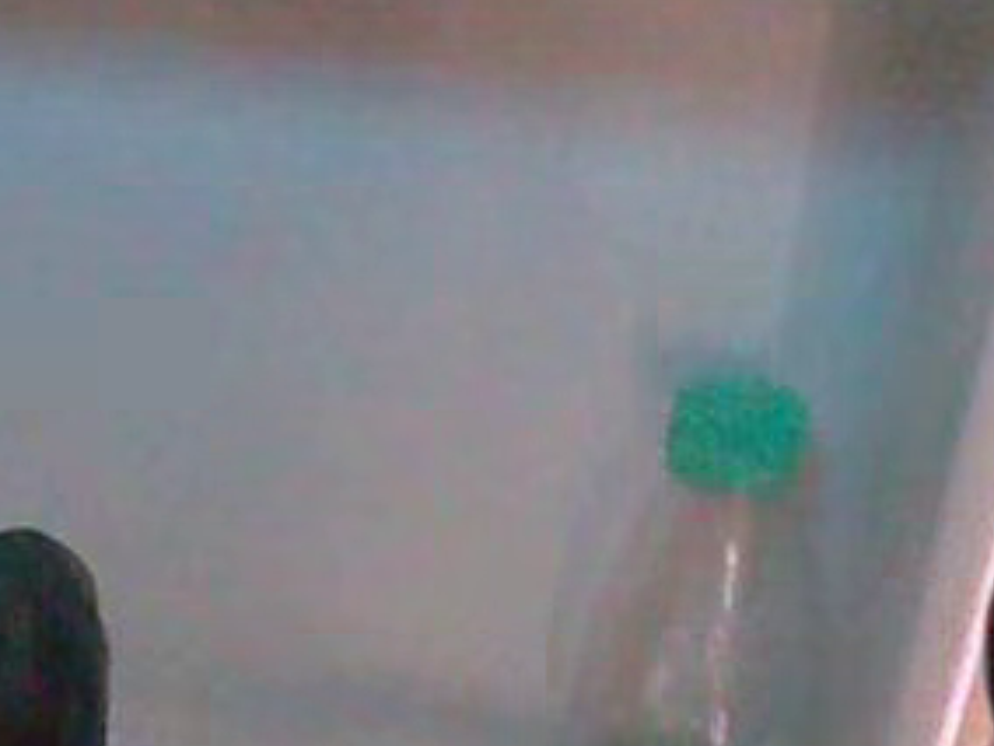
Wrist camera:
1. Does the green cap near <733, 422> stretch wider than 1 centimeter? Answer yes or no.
Yes
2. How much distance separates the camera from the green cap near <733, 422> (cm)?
Depth: 30.0 centimeters.
